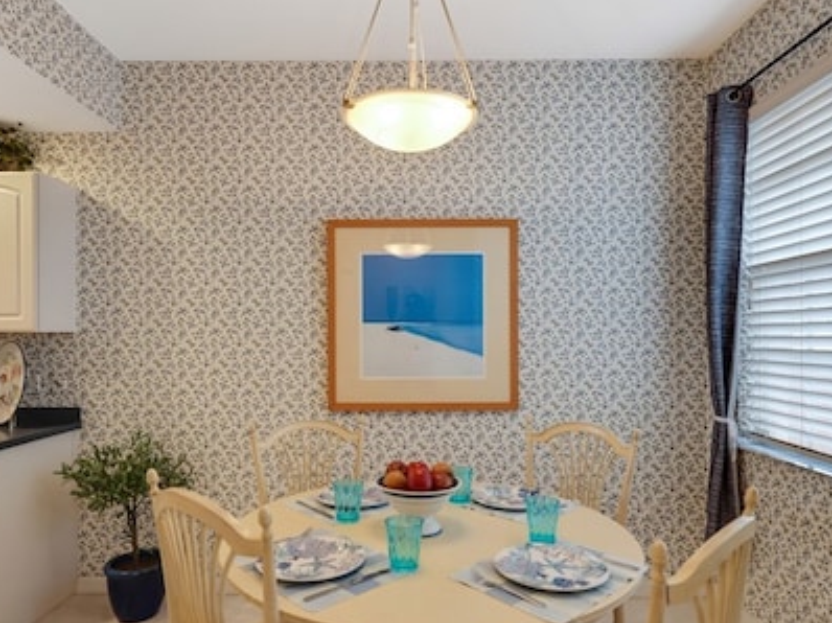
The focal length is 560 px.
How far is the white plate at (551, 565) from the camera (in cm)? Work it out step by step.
Endpoints: (492, 568), (611, 568)
Actual size ≈ 29.8 cm
Size in pixels = 611 − 492 = 119 px
Depth = focal length × actual size / size in pixels = 560 × 29.8 / 119 = 140.2 cm
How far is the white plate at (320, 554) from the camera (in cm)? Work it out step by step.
Endpoints: (274, 561), (366, 550)
Actual size ≈ 24.0 cm
Size in pixels = √((366 − 274)² + (561 − 550)²) = 93 px
Depth = focal length × actual size / size in pixels = 560 × 24.0 / 93 = 144.5 cm
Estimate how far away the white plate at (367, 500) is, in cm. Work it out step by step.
Endpoints: (316, 500), (386, 496)
Actual size ≈ 25.2 cm
Size in pixels = √((386 − 316)² + (500 − 496)²) = 70 px
Depth = focal length × actual size / size in pixels = 560 × 25.2 / 70 = 201.6 cm
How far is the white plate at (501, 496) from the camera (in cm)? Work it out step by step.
Endpoints: (471, 494), (524, 501)
Actual size ≈ 19.4 cm
Size in pixels = √((524 − 471)² + (501 − 494)²) = 53 px
Depth = focal length × actual size / size in pixels = 560 × 19.4 / 53 = 205.0 cm
